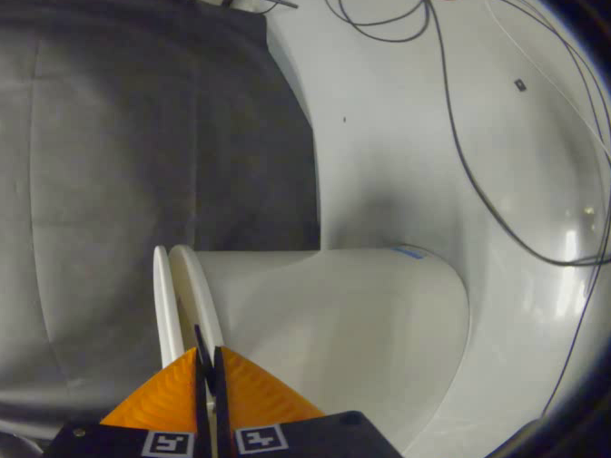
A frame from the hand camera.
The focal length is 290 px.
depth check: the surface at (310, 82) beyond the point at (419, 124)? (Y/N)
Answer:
Y
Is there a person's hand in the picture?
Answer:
No, none is visible.
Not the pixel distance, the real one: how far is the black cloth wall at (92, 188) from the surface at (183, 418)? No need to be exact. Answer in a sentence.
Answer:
The segment joining the black cloth wall at (92, 188) and the surface at (183, 418) has a length of 46 cm.
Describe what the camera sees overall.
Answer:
A gripper with pointed fingers is in front of a large white rounded object, with a thin white disc-like piece beside it. Dark grey fabric or sheeting fills the left side, and a glossy white surface with several loose cables covers the right.
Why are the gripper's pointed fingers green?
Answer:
They aren't green; the pointed fingers are orange.
